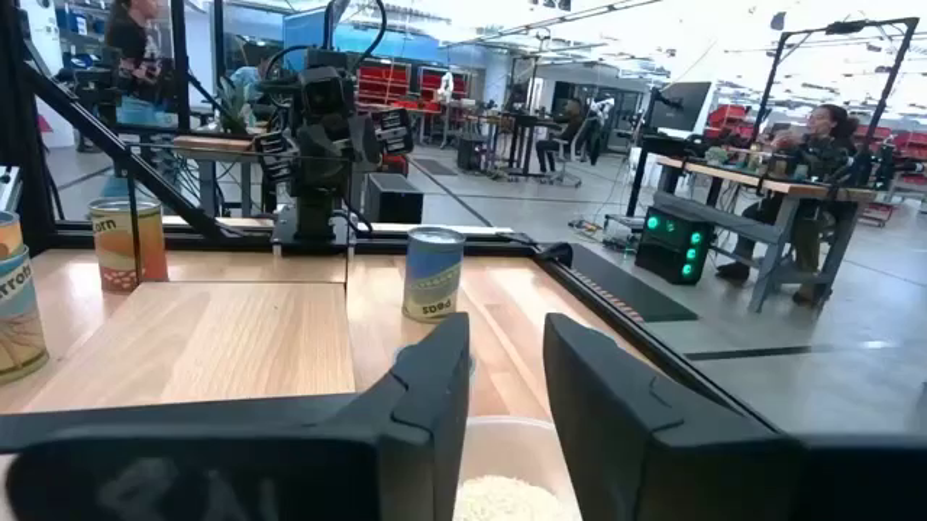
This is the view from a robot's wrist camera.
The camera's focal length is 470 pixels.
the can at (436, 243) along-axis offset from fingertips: 405 millimetres.
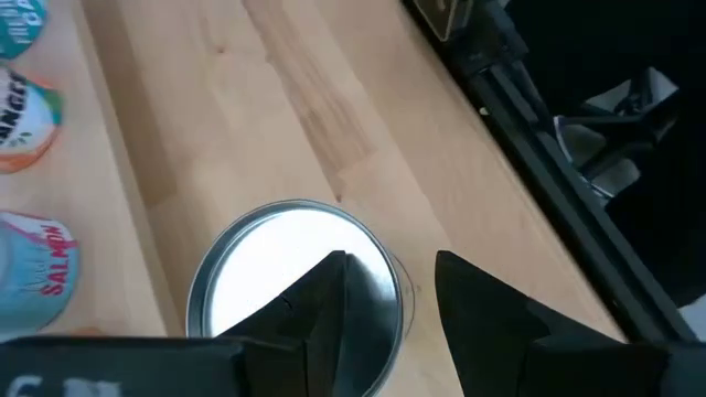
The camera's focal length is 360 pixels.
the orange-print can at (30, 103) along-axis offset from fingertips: 106 millimetres.
